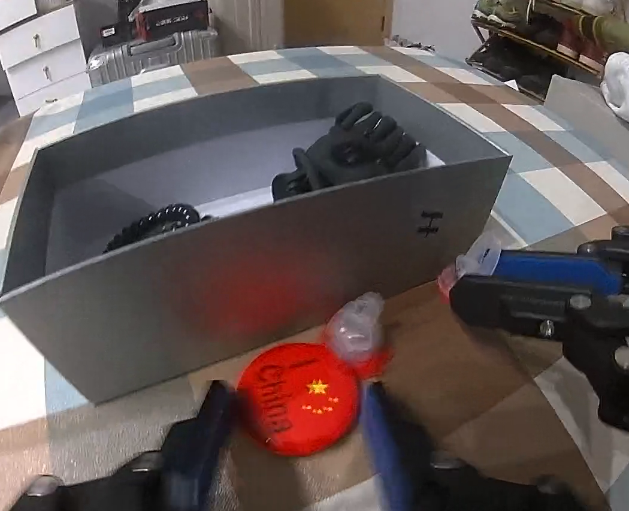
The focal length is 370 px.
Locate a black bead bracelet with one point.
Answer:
(159,227)

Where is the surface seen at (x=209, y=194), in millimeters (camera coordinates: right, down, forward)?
(-58, -35, 200)

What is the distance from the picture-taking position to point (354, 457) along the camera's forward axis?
10.8 cm

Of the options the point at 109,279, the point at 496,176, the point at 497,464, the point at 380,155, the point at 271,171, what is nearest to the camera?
the point at 109,279

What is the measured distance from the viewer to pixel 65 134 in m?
0.282

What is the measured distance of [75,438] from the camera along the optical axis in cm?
10.2

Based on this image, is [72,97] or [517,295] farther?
[72,97]

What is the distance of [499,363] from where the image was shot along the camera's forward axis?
5.36 inches

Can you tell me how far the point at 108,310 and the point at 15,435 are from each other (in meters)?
0.082

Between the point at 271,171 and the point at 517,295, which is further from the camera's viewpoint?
the point at 271,171

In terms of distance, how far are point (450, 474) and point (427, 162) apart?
0.477ft

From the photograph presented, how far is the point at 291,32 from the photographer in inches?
72.24

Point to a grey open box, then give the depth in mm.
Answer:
(236,275), 106 mm

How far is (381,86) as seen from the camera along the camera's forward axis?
189 millimetres

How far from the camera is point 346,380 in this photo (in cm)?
12.1

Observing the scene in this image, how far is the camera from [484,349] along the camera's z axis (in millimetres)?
141

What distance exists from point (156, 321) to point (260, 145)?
12.4 cm

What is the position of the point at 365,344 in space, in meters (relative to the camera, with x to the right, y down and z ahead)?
(0.018, 0.031, 0.125)

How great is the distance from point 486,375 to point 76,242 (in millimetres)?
196
